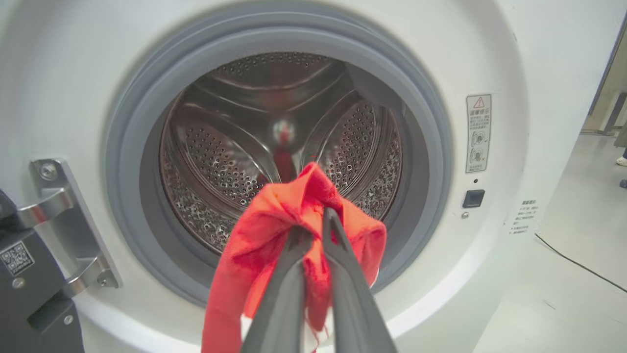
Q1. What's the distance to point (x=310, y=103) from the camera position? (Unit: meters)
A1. 0.471

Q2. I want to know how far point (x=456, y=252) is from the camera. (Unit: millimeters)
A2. 283

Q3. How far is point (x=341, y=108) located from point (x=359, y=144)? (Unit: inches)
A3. 3.3

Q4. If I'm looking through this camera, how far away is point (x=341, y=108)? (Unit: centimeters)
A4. 47.9

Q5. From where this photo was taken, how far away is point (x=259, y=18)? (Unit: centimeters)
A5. 15.9

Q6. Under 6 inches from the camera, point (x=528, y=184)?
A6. no

